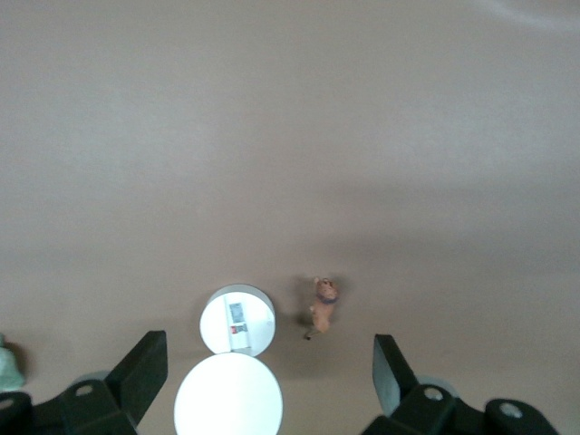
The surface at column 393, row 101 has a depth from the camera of 0.552 m.
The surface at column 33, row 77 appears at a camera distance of 0.511 m.
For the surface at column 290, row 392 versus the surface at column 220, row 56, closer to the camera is the surface at column 220, row 56.
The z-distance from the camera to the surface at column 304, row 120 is 0.548 m.
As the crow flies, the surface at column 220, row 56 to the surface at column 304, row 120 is 0.158 m.
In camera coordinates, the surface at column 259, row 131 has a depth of 0.546 m.
